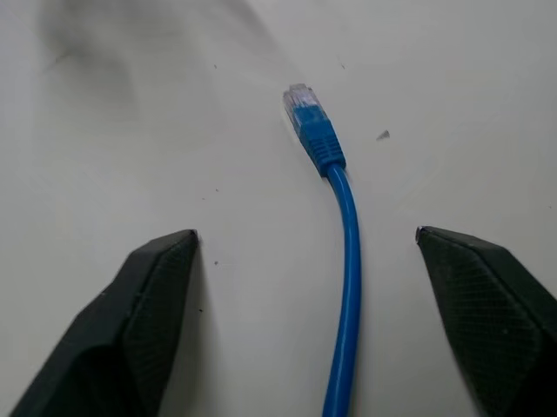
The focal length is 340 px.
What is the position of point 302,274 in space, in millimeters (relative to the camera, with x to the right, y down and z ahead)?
(8, 18, 96)

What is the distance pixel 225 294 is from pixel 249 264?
0.011m

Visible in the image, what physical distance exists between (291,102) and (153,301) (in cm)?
8.8

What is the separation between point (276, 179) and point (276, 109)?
0.035 m

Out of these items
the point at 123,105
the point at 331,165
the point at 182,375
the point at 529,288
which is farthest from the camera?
the point at 123,105

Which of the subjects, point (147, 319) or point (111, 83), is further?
point (111, 83)

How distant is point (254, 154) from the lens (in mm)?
122

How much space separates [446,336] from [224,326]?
0.056 metres

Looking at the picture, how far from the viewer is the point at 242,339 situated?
3.45 inches

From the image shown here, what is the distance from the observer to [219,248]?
0.101 meters

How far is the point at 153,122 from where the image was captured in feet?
0.435

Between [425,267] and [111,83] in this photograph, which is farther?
[111,83]

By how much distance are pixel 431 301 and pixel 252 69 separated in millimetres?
116

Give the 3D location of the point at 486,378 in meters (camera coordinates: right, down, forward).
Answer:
(0.043, 0.034, 0.070)

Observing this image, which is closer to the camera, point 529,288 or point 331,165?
point 529,288

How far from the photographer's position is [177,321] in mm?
84

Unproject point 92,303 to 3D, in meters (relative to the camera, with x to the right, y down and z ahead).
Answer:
(-0.033, 0.017, 0.062)

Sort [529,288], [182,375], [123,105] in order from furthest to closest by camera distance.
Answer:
[123,105] > [182,375] > [529,288]

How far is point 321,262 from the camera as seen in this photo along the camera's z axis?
98mm

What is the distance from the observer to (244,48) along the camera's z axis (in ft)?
0.523

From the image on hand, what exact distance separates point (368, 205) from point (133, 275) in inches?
2.79

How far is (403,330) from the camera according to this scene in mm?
87

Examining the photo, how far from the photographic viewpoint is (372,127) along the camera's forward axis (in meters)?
0.127
